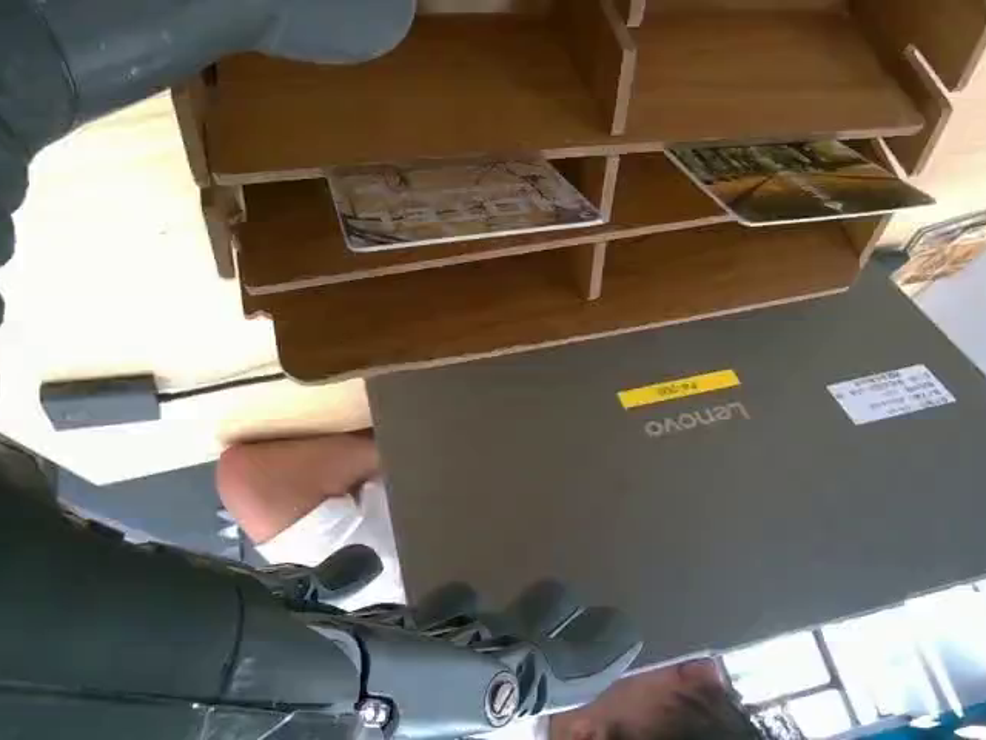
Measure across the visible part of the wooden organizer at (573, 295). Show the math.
Real size: about 20.6 cm
Edges: (210, 226), (948, 101)
Apparent size = sqrt((948 - 210)^2 + (226 - 101)^2) = 749 px
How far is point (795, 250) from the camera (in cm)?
22.7
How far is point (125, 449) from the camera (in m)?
0.552
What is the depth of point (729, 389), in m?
0.397
